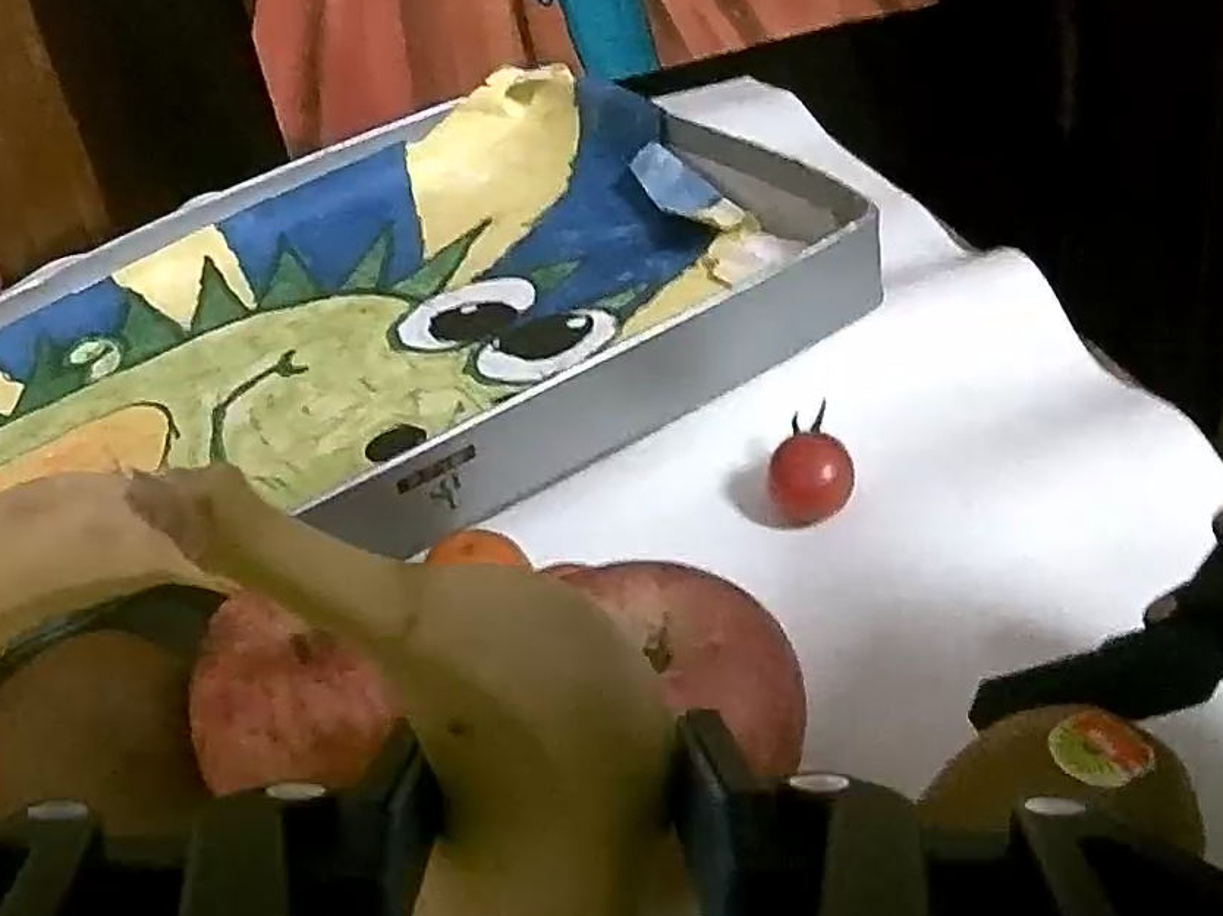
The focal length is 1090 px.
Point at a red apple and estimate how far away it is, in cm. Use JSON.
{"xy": [719, 654], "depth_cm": 20.7}
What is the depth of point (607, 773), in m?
0.131
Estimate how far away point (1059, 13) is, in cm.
88.5
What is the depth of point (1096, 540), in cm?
27.0
